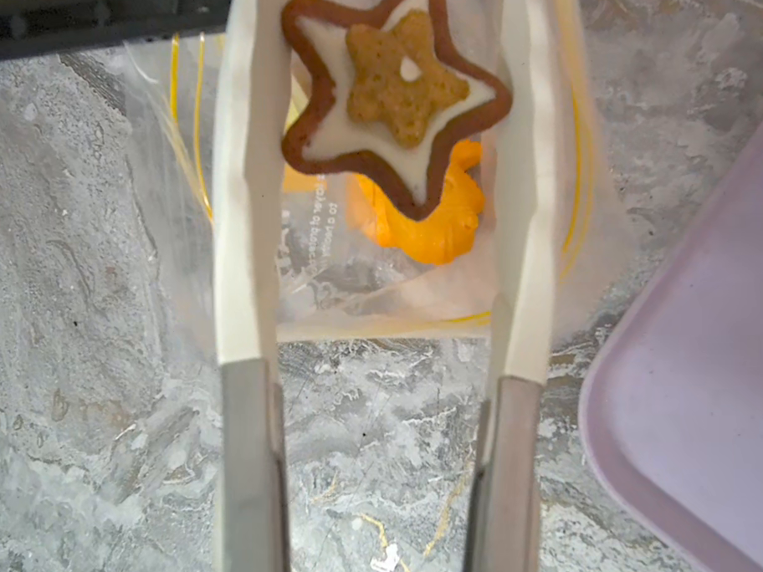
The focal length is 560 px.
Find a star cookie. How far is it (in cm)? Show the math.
Position in the image: (390, 89)
Endpoints: (369, 9), (420, 219)
Size in the image = sqrt((420 - 369)**2 + (219 - 9)**2) = 216 px
Real size ~ 4.1 cm
Depth = focal length * real size / size in the image = 560 * 4.1 / 216 = 10.6 cm
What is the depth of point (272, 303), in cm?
8.0
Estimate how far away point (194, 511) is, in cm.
27.0
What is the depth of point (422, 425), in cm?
22.9
